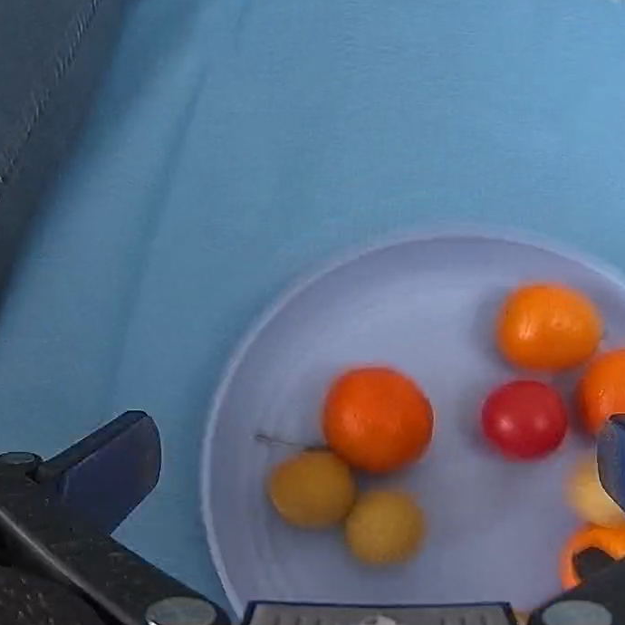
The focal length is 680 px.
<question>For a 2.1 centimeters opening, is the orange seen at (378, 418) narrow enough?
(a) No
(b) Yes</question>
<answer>a</answer>
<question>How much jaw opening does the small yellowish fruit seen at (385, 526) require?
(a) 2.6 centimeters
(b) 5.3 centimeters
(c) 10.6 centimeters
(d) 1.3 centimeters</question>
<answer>a</answer>
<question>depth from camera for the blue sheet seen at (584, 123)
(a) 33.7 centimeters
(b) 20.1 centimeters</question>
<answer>a</answer>
